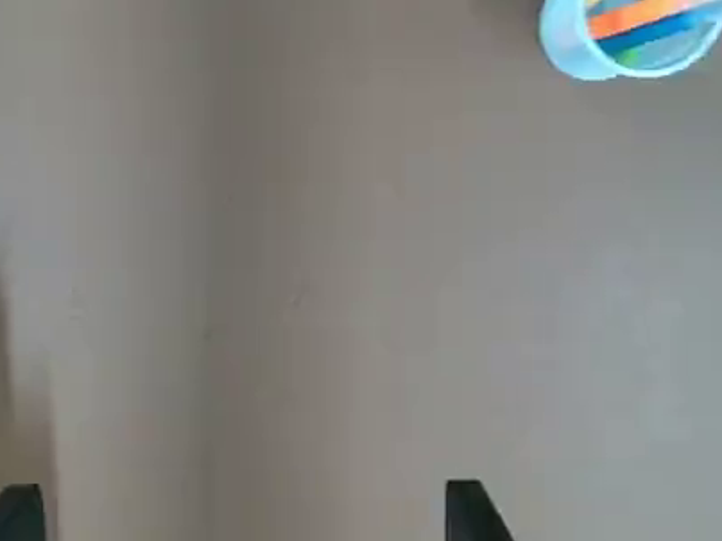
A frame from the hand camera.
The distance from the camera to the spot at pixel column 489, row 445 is 0.593 m.
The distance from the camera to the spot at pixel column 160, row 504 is 0.601 m.
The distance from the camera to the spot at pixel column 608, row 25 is 0.477 m.
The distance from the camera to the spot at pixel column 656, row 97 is 0.536 m.
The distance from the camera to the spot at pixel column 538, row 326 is 0.572 m.
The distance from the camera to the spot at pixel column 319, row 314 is 0.567 m.
